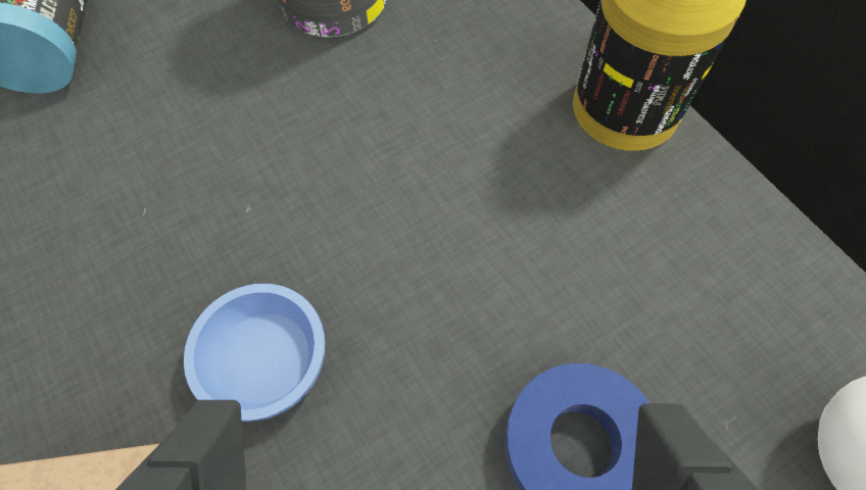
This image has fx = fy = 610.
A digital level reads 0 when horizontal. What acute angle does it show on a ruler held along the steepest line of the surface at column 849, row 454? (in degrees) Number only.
76
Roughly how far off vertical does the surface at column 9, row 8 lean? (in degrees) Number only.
66
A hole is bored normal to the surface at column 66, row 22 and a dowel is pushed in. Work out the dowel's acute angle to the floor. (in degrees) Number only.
8
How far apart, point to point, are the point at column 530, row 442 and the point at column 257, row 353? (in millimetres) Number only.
142
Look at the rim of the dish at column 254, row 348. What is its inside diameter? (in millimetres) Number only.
58
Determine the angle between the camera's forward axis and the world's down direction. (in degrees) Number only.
26
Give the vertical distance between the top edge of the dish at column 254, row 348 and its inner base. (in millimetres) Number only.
16
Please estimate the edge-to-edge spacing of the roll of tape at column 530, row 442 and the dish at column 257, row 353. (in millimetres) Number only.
92
